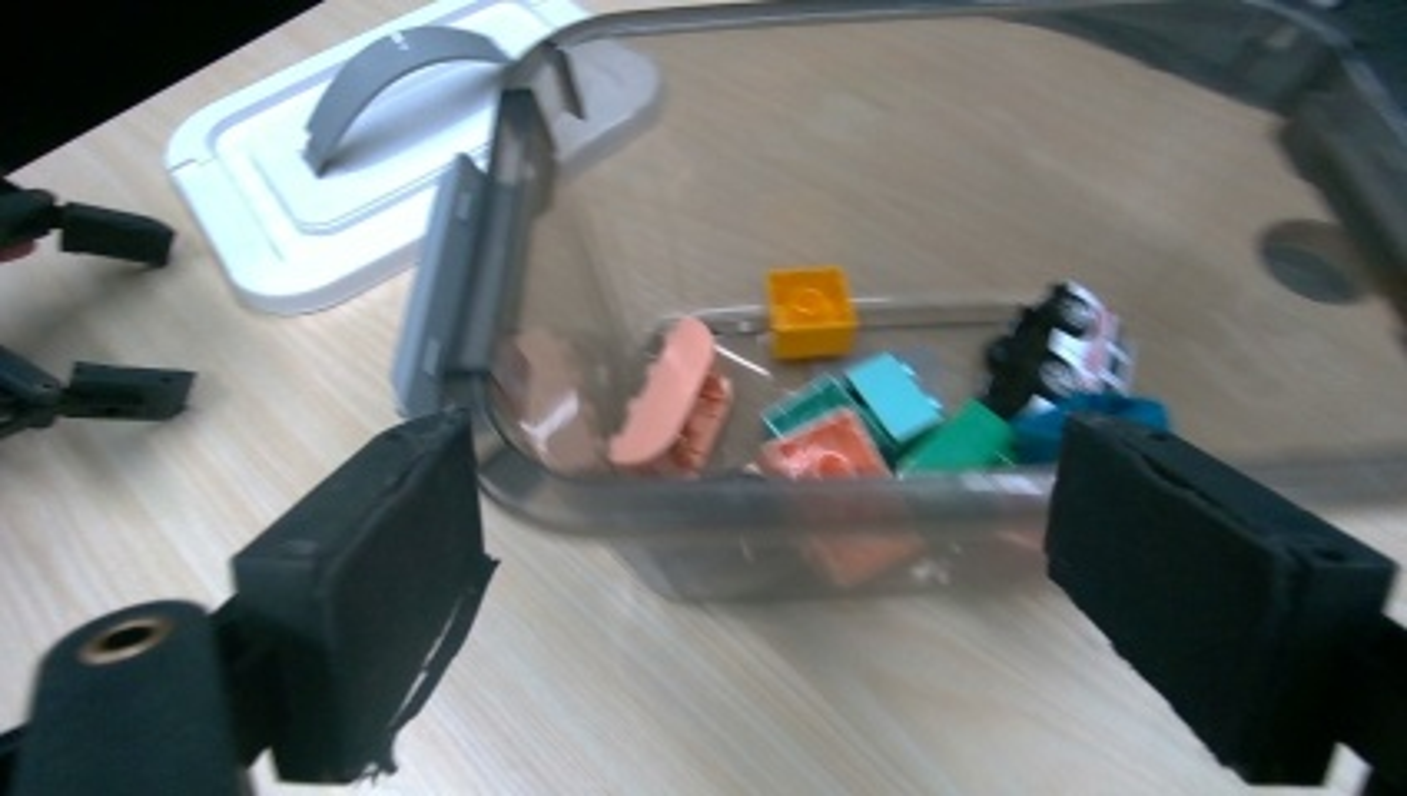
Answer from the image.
(1) 84mm of clearance, enough for the orange brick?
Solution: Yes
